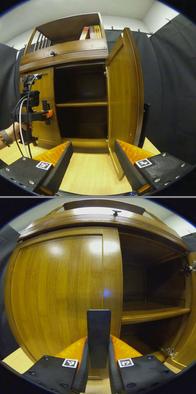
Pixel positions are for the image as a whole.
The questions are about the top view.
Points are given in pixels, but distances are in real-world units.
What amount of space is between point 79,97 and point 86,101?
304mm

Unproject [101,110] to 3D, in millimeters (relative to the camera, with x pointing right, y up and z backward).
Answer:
(34, -125, -843)

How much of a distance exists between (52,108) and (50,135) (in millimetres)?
209

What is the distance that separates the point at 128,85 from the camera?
198 mm

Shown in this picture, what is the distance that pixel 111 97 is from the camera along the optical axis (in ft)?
1.264

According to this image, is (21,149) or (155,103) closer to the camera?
(21,149)

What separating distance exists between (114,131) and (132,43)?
1.118 feet

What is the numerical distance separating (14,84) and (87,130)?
1.220 meters

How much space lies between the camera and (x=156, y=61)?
34.74 inches

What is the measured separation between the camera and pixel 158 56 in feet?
2.850

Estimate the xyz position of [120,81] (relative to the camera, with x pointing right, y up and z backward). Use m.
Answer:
(0.062, 0.051, -0.246)

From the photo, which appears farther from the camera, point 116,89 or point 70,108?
point 70,108

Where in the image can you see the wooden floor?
(89, 174)

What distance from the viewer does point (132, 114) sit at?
17.8cm

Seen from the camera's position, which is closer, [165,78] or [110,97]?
[110,97]

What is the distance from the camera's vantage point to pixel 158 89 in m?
0.904

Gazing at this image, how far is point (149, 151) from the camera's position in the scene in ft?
1.490

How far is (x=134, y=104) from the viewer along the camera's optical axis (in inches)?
6.67
